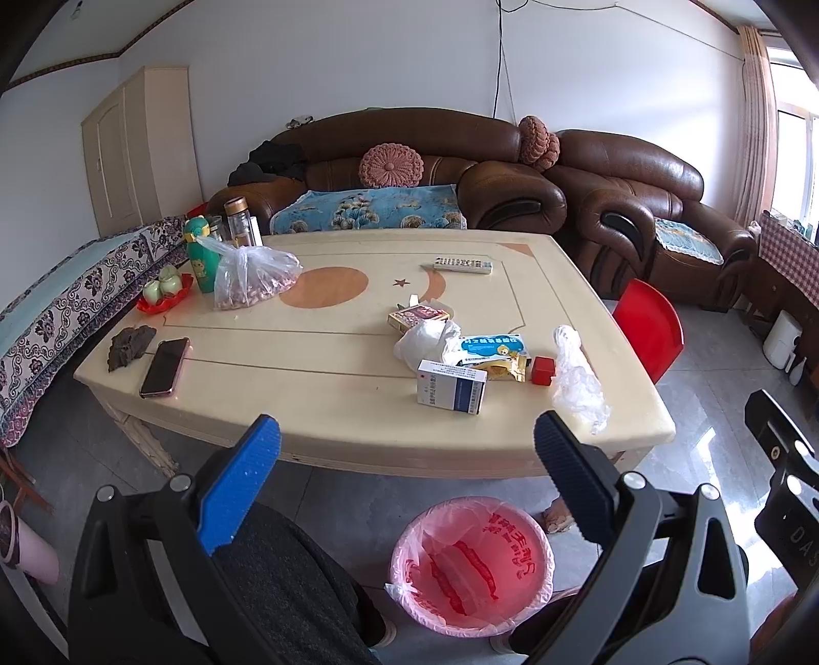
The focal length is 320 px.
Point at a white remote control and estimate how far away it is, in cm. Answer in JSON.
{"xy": [476, 266], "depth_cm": 72.6}
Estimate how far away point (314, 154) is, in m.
1.76
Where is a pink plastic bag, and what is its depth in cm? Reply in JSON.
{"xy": [473, 564], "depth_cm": 56.6}
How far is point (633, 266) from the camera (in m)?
1.35
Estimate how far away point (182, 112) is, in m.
1.70
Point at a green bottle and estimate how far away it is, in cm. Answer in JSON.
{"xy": [203, 259], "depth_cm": 65.6}
